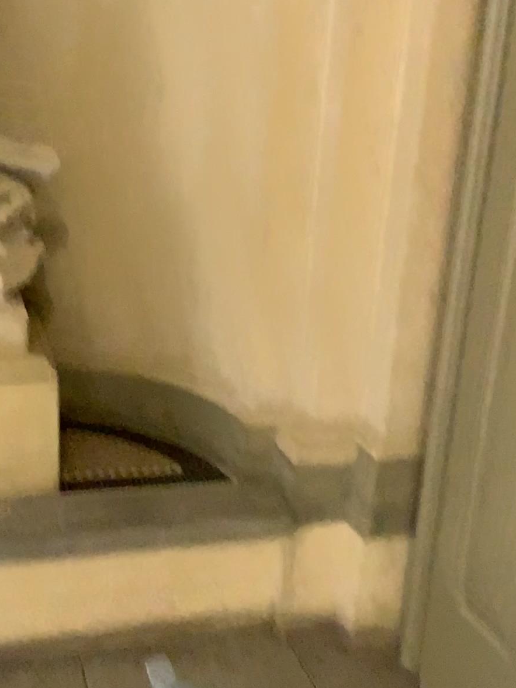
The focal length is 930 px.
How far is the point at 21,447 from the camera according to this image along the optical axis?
319 cm

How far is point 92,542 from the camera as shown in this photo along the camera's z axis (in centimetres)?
305

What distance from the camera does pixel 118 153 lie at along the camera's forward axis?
148 inches

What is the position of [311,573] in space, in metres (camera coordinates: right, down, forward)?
(0.20, 0.84, 3.39)

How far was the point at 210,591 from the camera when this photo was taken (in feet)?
10.9

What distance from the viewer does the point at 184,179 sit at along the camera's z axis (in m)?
3.62

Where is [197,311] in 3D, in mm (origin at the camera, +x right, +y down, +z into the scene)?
(-239, -129, 3684)

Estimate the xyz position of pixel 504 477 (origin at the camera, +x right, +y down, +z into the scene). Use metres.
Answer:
(0.69, 0.38, 2.62)

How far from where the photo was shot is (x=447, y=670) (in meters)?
2.94

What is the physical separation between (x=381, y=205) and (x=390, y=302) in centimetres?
32

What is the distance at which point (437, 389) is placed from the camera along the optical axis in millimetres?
2944

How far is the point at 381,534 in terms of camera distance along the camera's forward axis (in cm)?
330

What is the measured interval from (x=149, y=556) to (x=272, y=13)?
1.86 m

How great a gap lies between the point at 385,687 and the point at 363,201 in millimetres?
1648

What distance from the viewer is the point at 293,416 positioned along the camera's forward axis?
3399 mm

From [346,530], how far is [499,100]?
156 centimetres

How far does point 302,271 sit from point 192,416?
2.69ft
